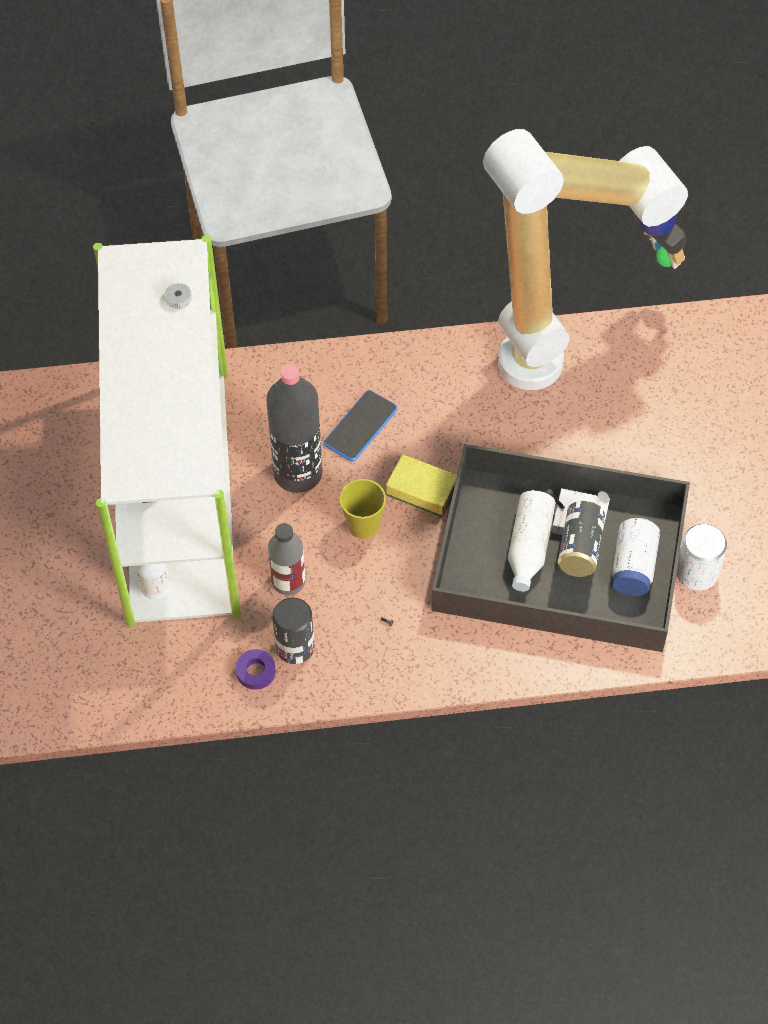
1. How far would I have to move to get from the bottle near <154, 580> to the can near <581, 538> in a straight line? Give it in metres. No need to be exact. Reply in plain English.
From the bottle near <154, 580> to the can near <581, 538> it is 0.7 m.
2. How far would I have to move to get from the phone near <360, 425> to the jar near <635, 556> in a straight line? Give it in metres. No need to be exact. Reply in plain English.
From the phone near <360, 425> to the jar near <635, 556> it is 0.6 m.
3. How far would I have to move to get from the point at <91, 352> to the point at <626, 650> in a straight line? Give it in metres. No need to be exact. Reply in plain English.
From the point at <91, 352> to the point at <626, 650> it is 2.0 m.
